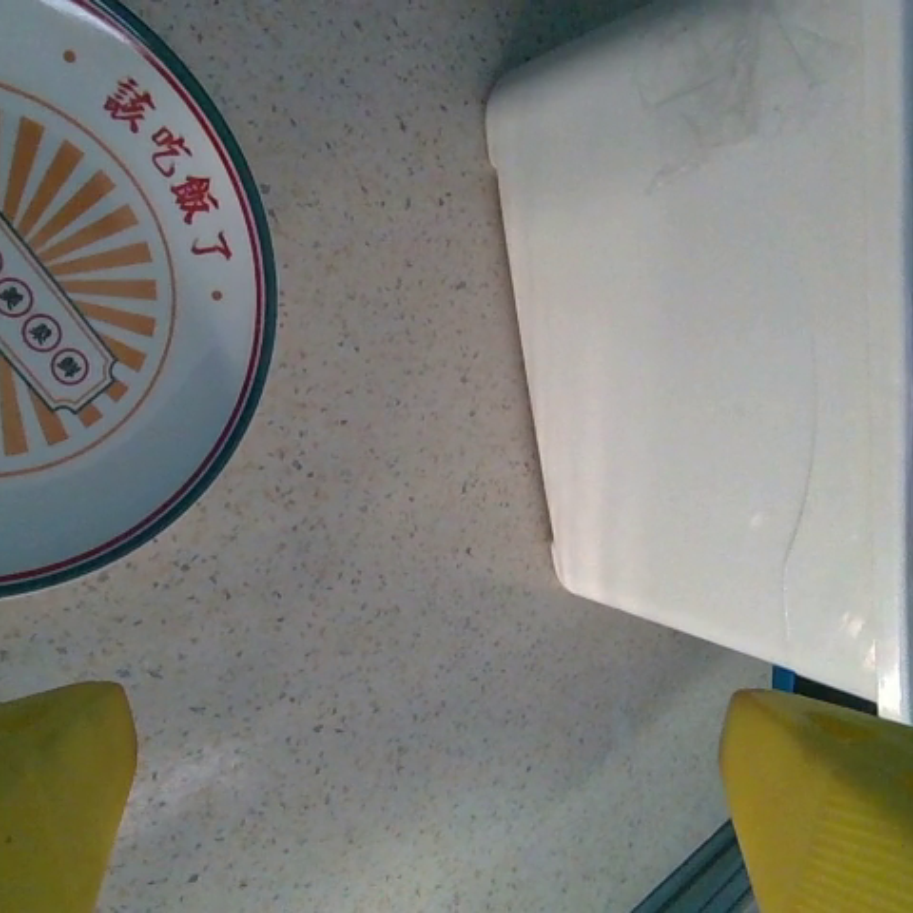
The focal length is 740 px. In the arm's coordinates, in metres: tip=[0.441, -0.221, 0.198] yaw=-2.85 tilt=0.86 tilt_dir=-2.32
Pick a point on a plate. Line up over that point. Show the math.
Plate: pixel (40, 265)
Spot straight below the gripper: (18, 540)
Offset right in the picture ≈ 0.011 m
Offset up in the picture ≈ 0.081 m
Picture right, in the arm's axes = (cos(yaw), sin(yaw)) = (cos(-2.85), sin(-2.85)) = (-0.958, -0.287)
Picture up, in the arm's axes = (-sin(yaw), cos(yaw)) = (0.287, -0.958)
Move = offset right × picture right + offset up × picture up = 0.011 × (-0.958, -0.287) + 0.081 × (0.287, -0.958) = (0.013, -0.081) m
Target = tip + move = (0.441, -0.221) + (0.013, -0.081) = (0.454, -0.302) m
Distance to move = √(0.013² + (-0.081)²) = 0.082 m
Already lined up (within 0.02 m)? 0.082 ≥ 0.02, so no
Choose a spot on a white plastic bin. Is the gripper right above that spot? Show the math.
White plastic bin: pixel (704, 162)
Spot straight below the gripper: (18, 540)
Offset right in the picture ≈ 0.204 m
Offset up in the picture ≈ 0.126 m
Picture right, in the arm's axes = (cos(yaw), sin(yaw)) = (cos(-2.85), sin(-2.85)) = (-0.958, -0.287)
Picture up, in the arm's axes = (-sin(yaw), cos(yaw)) = (0.287, -0.958)
Move = offset right × picture right + offset up × picture up = 0.204 × (-0.958, -0.287) + 0.126 × (0.287, -0.958) = (-0.159, -0.179) m
Target = tip + move = (0.441, -0.221) + (-0.159, -0.179) = (0.282, -0.400) m
Distance to move = √((-0.159)² + (-0.179)²) = 0.239 m
Lined up (within 0.02 m)? 0.239 ≥ 0.02, so no
